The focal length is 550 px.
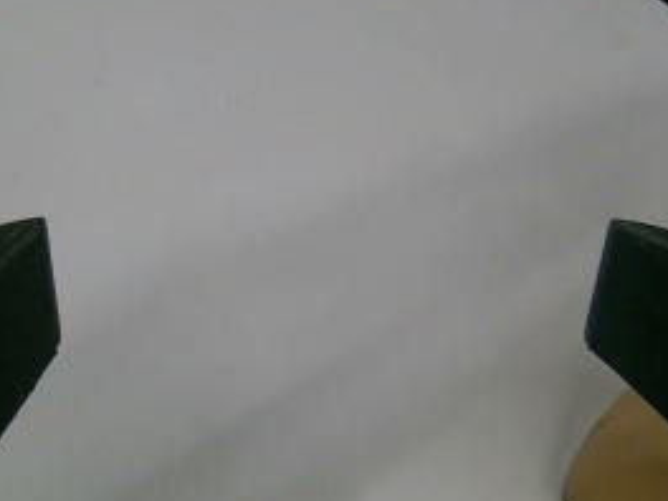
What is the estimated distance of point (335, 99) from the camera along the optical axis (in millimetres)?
289

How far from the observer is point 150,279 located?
200mm

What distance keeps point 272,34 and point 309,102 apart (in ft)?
0.189

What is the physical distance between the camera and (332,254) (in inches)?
9.11

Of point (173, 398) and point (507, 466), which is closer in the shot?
point (173, 398)

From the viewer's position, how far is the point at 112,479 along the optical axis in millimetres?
160

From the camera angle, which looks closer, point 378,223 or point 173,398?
point 173,398

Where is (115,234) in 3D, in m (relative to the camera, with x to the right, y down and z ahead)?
(-0.085, -0.006, 0.206)

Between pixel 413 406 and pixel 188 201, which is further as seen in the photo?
pixel 188 201

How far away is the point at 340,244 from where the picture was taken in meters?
0.235

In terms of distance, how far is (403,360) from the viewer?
0.212 meters

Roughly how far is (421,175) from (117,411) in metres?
0.176

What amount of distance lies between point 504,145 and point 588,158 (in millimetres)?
54

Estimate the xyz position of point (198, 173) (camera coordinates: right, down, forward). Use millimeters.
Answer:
(-59, -34, 235)

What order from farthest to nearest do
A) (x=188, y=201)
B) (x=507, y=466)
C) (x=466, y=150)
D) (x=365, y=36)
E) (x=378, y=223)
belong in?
(x=365, y=36) > (x=466, y=150) > (x=378, y=223) > (x=188, y=201) > (x=507, y=466)

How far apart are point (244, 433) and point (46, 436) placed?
60 mm

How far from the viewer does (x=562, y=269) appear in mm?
266

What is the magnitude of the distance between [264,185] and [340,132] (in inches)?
2.25

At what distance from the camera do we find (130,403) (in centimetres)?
17.3

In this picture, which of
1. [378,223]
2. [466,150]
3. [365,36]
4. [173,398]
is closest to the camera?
[173,398]

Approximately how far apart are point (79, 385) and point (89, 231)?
0.200 ft

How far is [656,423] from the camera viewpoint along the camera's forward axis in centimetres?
17.6

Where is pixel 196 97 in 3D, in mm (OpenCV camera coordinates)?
(-68, -75, 261)
